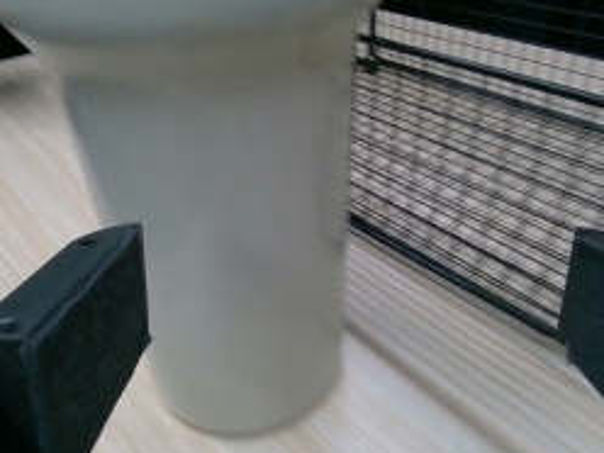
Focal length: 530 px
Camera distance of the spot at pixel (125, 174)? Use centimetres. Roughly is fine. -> About 13 centimetres.
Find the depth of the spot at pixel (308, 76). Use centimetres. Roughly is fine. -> About 12 centimetres.
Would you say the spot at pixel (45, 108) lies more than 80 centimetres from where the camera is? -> No.
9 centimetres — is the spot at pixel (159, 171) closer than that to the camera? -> No.
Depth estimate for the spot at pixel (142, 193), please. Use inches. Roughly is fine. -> About 5 inches.
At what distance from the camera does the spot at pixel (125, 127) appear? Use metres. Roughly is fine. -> About 0.12 metres.
